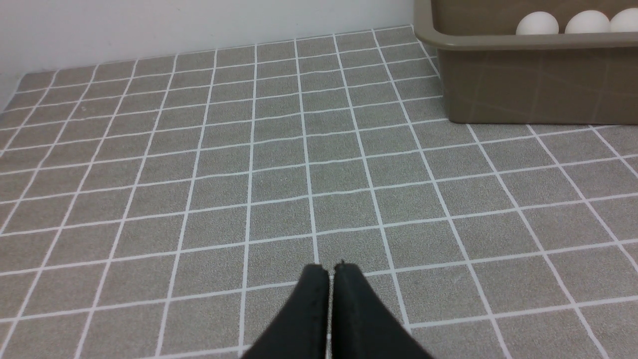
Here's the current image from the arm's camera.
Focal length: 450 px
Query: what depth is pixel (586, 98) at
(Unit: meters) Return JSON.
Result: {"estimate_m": 0.353}
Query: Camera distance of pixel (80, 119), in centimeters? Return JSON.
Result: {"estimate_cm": 45.5}
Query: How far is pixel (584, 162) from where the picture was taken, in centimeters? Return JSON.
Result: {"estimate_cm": 34.6}
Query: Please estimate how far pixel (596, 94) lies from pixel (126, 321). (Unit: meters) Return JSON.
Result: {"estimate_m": 0.372}
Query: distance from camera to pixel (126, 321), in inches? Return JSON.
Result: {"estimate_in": 10.8}
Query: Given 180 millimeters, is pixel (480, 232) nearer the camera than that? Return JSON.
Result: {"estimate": false}
